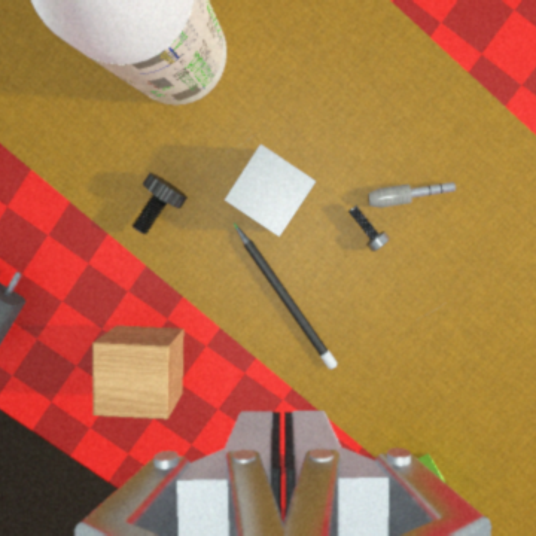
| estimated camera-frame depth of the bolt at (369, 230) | 14.1 inches |
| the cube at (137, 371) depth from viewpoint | 13.3 inches |
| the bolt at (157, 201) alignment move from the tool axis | 3.1 inches to the left, 2.6 inches up |
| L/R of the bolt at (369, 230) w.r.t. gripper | Right |
